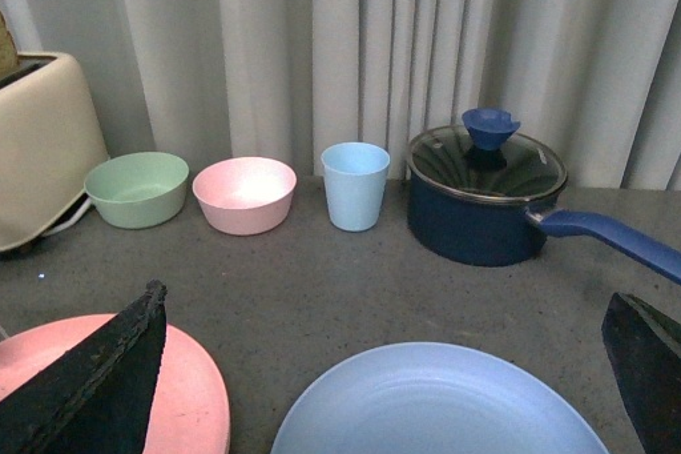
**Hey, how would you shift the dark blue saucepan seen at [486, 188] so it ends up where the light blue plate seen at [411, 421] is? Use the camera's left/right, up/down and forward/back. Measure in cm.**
left by 9.1; down by 16.9; back by 13.3

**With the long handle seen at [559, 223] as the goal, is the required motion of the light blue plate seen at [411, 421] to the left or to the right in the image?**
right

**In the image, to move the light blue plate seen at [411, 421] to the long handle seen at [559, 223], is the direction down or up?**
up

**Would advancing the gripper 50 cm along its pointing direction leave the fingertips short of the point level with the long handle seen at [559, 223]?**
no

